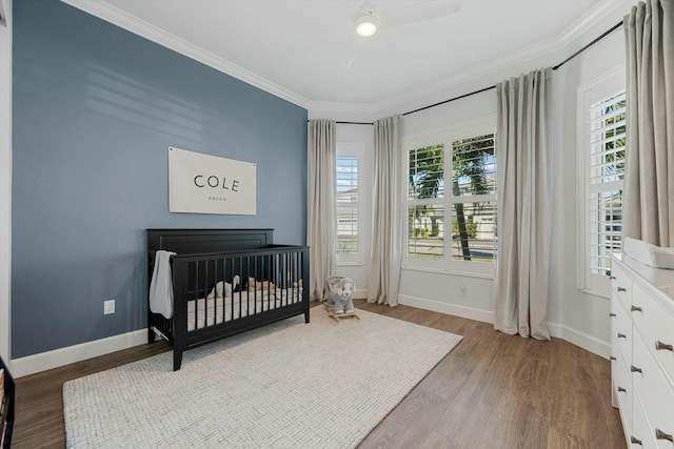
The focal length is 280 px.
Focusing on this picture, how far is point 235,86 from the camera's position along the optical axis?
9.89 feet

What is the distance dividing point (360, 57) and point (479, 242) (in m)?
2.28

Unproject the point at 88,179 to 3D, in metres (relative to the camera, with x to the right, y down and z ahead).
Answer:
(-1.85, -0.34, 2.08)

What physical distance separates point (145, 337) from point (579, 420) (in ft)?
9.96

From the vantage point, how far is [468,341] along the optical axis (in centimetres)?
247

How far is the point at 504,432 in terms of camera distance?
1.38 meters

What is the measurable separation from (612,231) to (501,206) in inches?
32.0

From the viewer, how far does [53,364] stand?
6.36ft

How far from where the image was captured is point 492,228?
2.92 meters

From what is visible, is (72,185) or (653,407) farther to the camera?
(72,185)

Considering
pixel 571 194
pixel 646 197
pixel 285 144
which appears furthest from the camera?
pixel 285 144

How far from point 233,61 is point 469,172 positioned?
2786 mm

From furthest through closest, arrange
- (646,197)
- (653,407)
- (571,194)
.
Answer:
1. (571,194)
2. (646,197)
3. (653,407)

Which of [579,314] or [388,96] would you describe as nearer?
[579,314]

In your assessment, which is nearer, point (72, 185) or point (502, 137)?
point (72, 185)

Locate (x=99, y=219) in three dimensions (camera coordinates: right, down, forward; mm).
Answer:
(-1813, -40, 2127)

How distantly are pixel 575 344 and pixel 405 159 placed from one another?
2521 millimetres

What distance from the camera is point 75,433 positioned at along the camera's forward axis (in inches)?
52.1

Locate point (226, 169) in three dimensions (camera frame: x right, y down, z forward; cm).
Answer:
(-115, -57, 291)

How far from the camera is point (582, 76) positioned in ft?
7.61

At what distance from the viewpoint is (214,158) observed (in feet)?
9.20

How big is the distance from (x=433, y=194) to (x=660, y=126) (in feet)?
6.33

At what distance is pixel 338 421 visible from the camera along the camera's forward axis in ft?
4.70
